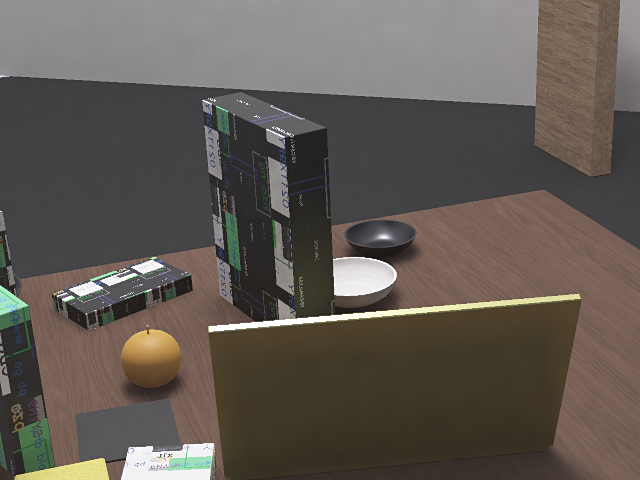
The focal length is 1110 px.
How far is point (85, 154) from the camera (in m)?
4.398
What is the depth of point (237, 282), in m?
1.410
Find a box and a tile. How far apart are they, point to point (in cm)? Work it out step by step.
Box: pixel (121, 293), depth ≈ 143.2 cm
Tile: pixel (125, 430), depth ≈ 117.0 cm
Difference in the image plane ≈ 14.1 cm
Depth difference = 143.2 − 117.0 = 26.2 cm
Total distance = √(difference in the image plane² + depth difference²) = √(14.1² + 26.2²) = 29.8 cm
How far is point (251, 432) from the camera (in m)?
1.034
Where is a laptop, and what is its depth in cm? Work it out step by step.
Pixel: (391, 386)
Edge pixels: (216, 404), (566, 373)
Span in pixels = √((566 − 216)² + (404 − 373)²) = 351 px
Actual span ≈ 32.3 cm
Depth = focal length × actual span / span in pixels = 1110 × 32.3 / 351 = 102.1 cm
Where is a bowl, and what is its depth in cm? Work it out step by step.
Pixel: (380, 237)
Edge pixels: (345, 239), (414, 239)
Span in pixels = 414 − 345 = 69 px
Actual span ≈ 9.8 cm
Depth = focal length × actual span / span in pixels = 1110 × 9.8 / 69 = 157.7 cm
